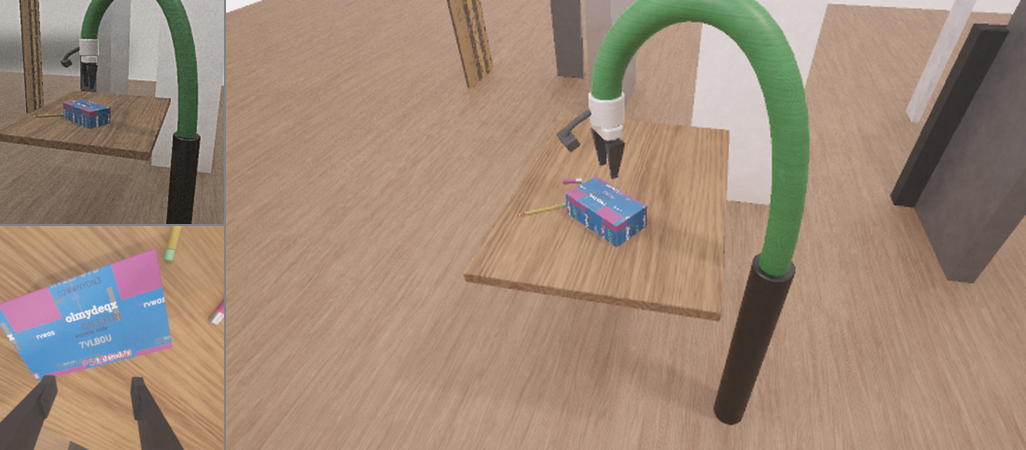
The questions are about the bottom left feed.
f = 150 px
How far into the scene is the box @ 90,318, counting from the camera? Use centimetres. 15.5
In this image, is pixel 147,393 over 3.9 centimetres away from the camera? yes
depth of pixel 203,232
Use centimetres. 17.5
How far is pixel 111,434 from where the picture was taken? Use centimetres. 34.0
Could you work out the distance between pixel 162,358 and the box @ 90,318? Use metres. 0.153
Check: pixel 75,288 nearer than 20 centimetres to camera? yes
